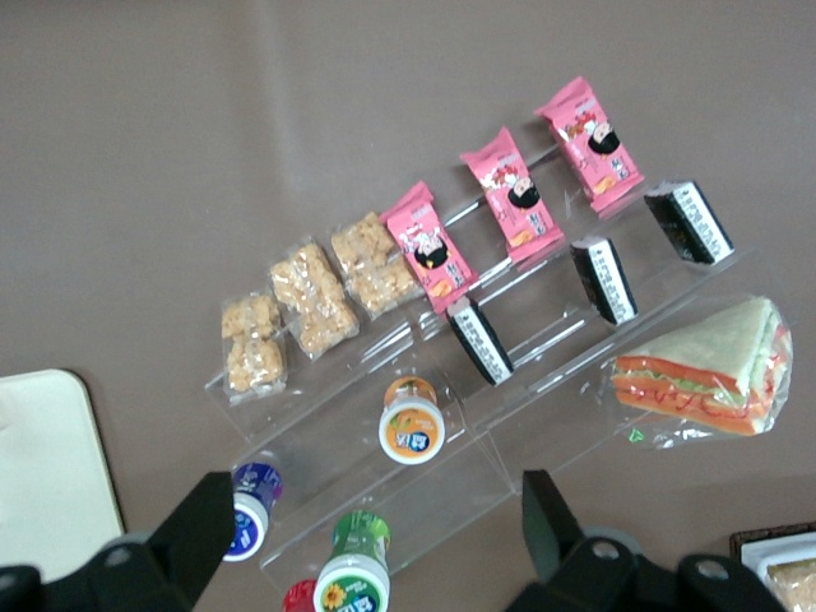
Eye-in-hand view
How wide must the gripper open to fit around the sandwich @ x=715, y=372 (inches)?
4.6 inches.
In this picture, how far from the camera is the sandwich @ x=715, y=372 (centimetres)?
33.0 centimetres.
